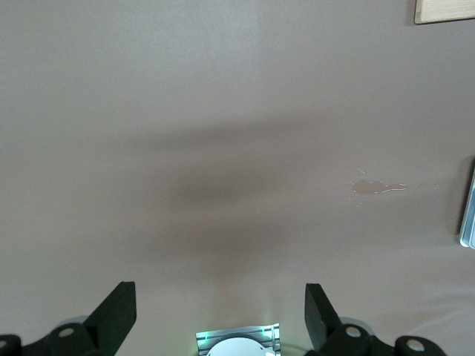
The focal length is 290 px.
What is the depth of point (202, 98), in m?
0.478
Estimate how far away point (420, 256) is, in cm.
63.0
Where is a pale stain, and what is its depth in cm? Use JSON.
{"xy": [364, 187], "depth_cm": 55.9}
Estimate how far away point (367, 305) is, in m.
0.670
